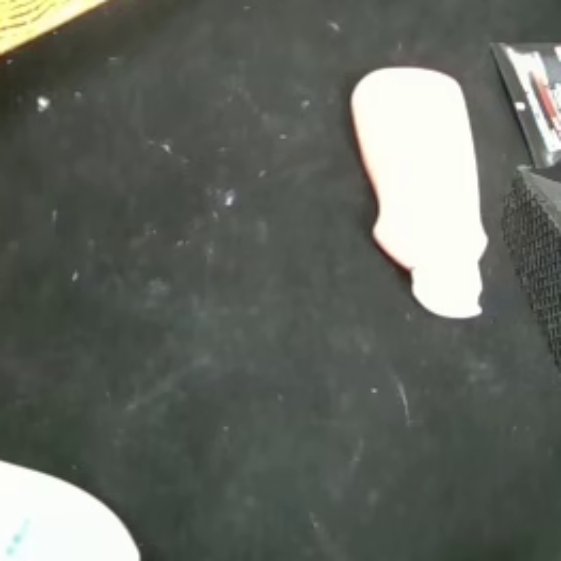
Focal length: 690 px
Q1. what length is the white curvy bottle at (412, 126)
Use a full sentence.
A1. Based on the photo, the length of the white curvy bottle at (412, 126) is estimated at 11.5 cm.

